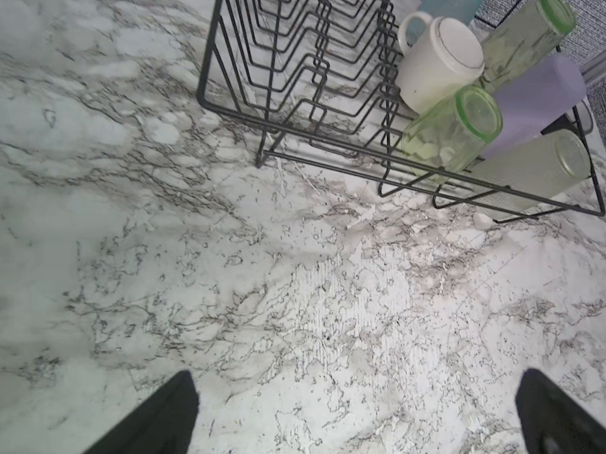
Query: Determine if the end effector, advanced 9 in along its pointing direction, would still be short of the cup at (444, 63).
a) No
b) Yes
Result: b)
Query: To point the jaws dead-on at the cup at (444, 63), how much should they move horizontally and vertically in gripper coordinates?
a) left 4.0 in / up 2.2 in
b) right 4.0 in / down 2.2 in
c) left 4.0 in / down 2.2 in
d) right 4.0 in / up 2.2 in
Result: d)
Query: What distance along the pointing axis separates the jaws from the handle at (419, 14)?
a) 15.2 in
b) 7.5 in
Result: a)
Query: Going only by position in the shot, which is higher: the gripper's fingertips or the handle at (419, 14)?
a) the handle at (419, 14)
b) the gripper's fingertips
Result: a)
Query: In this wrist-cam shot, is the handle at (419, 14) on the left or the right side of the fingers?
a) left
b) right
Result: b)
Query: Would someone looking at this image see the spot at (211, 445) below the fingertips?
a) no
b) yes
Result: b)
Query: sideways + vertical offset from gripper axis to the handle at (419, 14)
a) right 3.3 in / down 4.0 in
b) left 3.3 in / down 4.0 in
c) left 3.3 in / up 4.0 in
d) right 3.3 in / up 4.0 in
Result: d)
